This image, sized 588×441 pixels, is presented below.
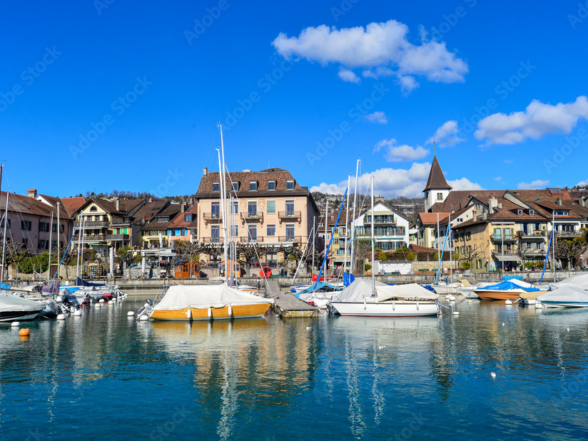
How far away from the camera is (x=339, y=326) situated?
3263cm

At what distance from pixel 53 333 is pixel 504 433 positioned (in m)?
27.8

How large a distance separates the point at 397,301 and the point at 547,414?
22.2 meters

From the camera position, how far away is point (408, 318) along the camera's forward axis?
3677cm

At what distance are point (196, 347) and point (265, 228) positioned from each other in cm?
4982

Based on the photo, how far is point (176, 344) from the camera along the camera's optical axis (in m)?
27.1

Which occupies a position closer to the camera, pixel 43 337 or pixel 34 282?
pixel 43 337

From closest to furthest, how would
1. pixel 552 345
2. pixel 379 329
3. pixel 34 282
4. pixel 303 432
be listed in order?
1. pixel 303 432
2. pixel 552 345
3. pixel 379 329
4. pixel 34 282

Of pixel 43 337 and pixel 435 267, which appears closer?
pixel 43 337

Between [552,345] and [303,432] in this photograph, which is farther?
[552,345]

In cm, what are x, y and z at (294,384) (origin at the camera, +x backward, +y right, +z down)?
(-1834, 1, 613)

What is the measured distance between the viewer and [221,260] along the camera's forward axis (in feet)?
245

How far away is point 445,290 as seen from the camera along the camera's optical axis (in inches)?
2236

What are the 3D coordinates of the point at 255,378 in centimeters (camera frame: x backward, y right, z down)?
(-1920, -152, 619)

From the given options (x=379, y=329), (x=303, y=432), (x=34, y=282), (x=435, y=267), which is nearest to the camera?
(x=303, y=432)

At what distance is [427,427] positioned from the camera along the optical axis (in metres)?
14.0

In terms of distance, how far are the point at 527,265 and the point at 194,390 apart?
67.4 meters

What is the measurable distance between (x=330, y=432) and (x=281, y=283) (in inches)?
1935

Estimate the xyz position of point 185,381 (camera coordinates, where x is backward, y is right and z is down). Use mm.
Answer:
(-19147, -4240, 6274)

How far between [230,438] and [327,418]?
306 centimetres

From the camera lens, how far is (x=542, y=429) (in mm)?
13618

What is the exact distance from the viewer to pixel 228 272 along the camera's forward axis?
53533mm

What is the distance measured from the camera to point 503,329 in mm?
31024
